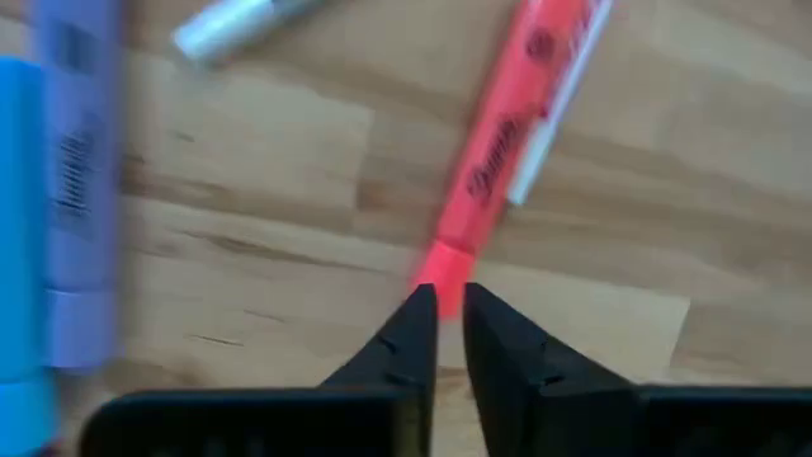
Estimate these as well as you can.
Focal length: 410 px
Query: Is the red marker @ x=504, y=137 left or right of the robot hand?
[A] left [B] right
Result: [B] right
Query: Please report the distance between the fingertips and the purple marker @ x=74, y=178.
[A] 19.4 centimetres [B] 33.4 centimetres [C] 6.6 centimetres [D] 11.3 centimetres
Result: [D] 11.3 centimetres
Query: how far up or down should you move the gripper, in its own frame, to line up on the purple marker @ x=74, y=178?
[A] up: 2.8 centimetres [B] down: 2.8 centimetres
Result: [A] up: 2.8 centimetres
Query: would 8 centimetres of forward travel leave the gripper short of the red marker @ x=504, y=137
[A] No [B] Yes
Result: [A] No
